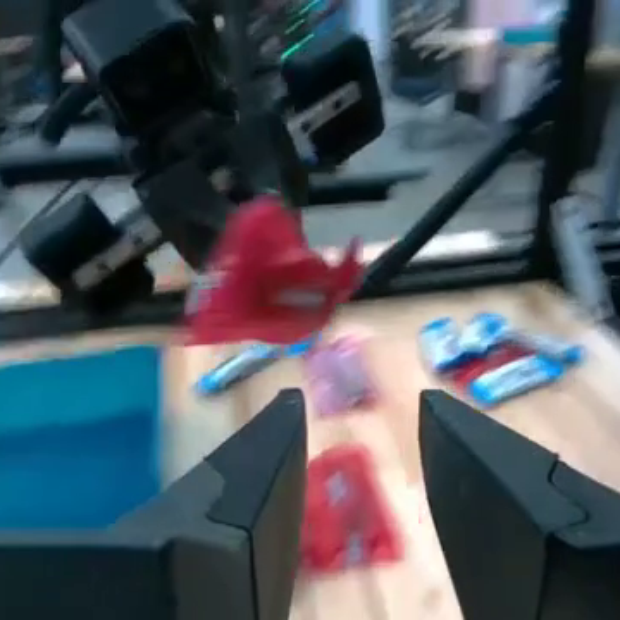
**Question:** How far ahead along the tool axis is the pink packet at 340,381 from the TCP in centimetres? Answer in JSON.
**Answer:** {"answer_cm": 39.0}

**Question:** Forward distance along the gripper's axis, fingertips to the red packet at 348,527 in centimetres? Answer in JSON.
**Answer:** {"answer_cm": 21.3}

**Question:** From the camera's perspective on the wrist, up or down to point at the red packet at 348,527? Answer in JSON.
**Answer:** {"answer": "down"}

